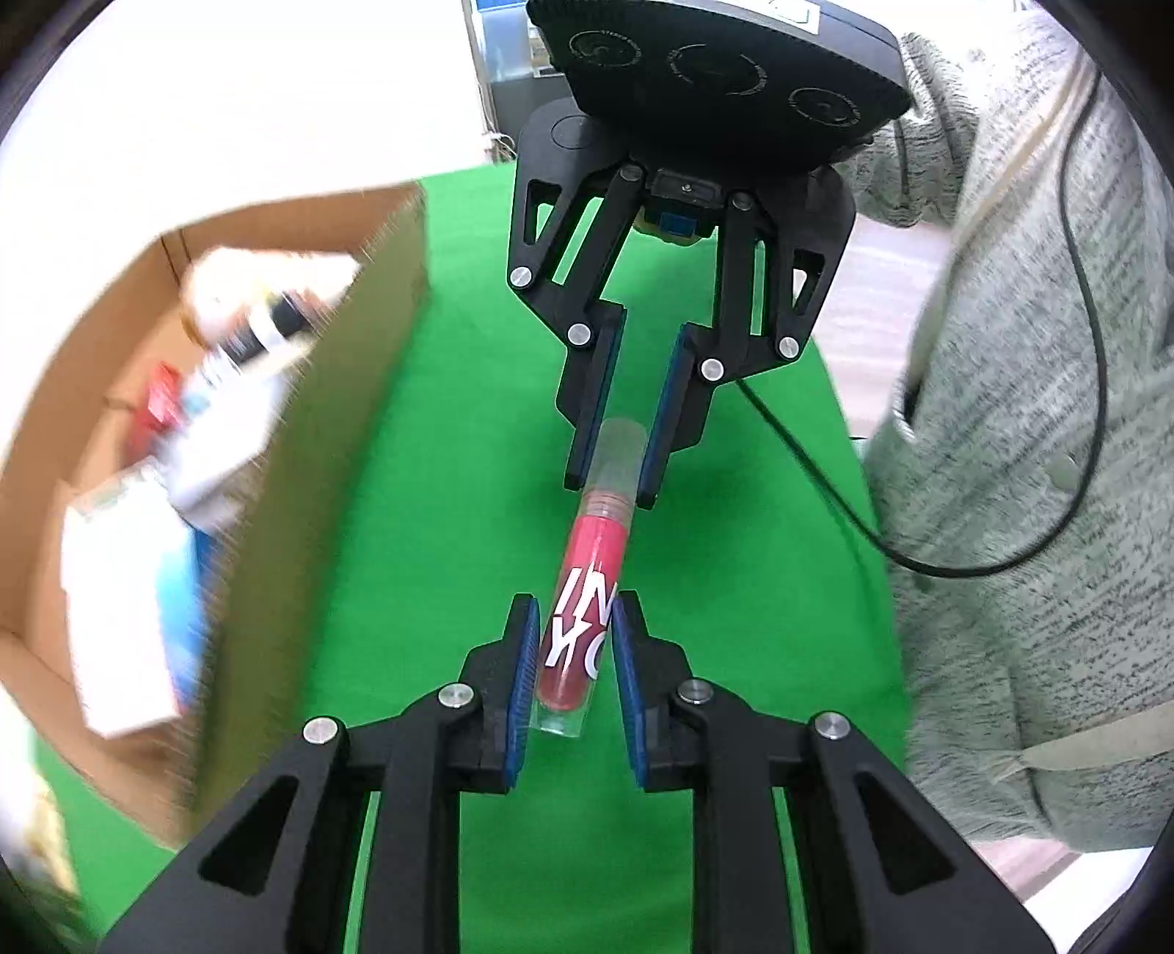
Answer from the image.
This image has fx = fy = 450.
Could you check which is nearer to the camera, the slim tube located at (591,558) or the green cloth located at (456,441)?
That's the slim tube.
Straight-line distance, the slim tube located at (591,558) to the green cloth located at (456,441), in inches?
5.7 inches or so.
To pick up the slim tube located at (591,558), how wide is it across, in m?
The slim tube located at (591,558): about 0.018 metres.
